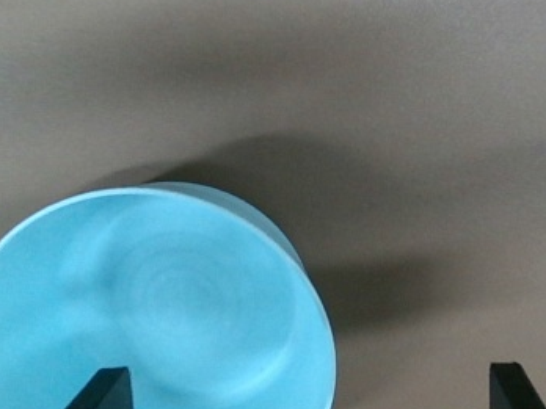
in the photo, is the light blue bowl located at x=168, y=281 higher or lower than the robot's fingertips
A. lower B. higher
B

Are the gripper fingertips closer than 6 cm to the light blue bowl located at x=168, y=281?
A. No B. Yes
A

